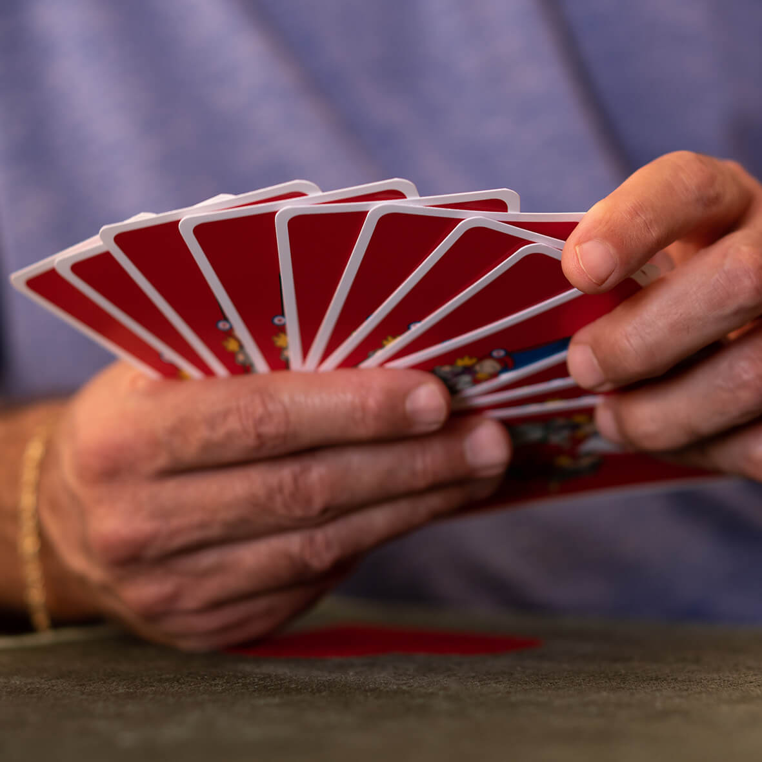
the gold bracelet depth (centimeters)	33.0
